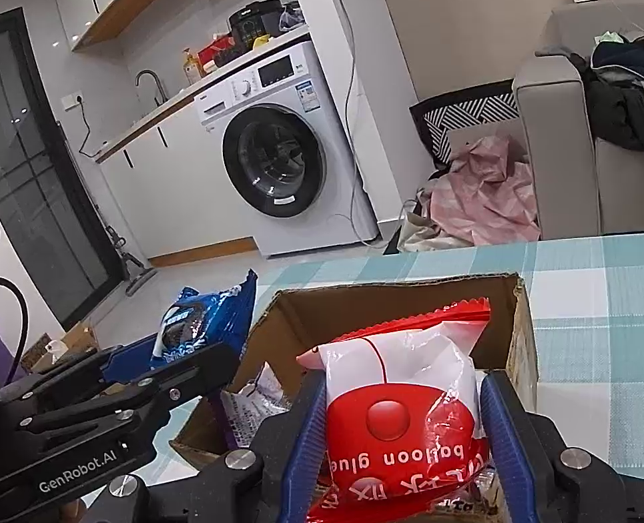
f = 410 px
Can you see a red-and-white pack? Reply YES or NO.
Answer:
YES
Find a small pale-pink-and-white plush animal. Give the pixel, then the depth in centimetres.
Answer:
No small pale-pink-and-white plush animal in view, so I can't say.
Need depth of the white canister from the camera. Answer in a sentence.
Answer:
I don't see a white canister.
